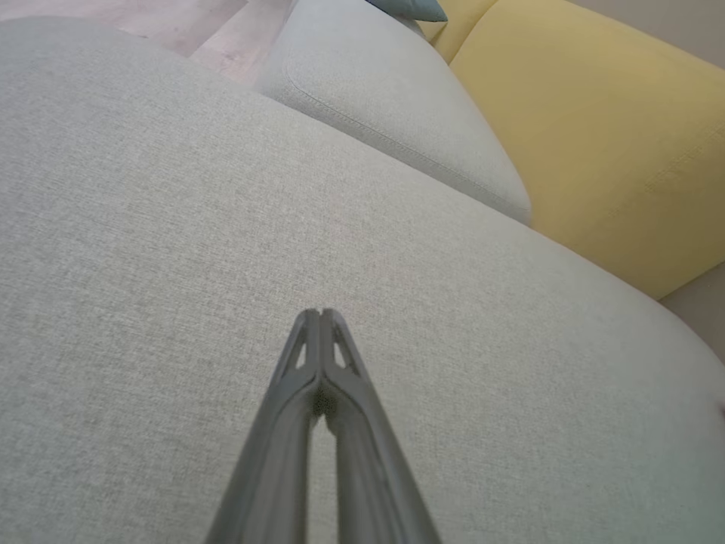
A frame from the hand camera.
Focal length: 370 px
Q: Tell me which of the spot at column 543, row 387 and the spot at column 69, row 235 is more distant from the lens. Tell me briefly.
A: The spot at column 543, row 387.
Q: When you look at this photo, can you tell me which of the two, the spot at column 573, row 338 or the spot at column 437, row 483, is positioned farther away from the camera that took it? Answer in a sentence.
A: I'd go with the spot at column 573, row 338.
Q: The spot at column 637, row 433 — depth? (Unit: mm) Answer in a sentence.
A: I'd estimate 307 millimetres.
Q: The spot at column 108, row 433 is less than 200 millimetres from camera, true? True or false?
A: true
